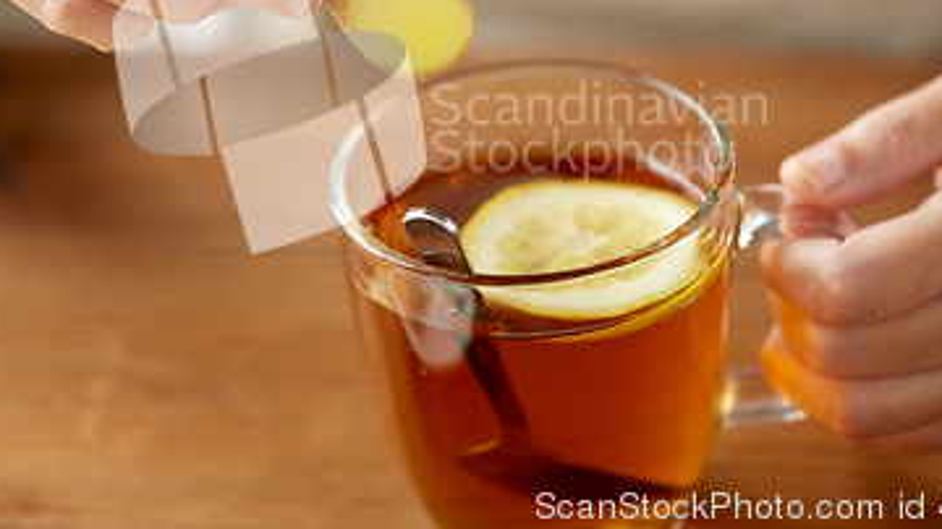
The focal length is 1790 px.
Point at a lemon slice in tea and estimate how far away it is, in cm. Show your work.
Position in the image: (584, 244)
Endpoints: (461, 234), (707, 255)
Size in pixels = sqrt((707 - 461)**2 + (255 - 234)**2) = 247 px
Actual size ~ 5.4 cm
Depth = focal length * actual size / size in pixels = 1790 * 5.4 / 247 = 39.1 cm
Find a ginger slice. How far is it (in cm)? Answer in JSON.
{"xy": [401, 3], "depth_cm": 36.4}
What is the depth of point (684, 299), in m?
0.37
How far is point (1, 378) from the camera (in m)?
0.46
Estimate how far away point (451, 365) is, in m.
0.37
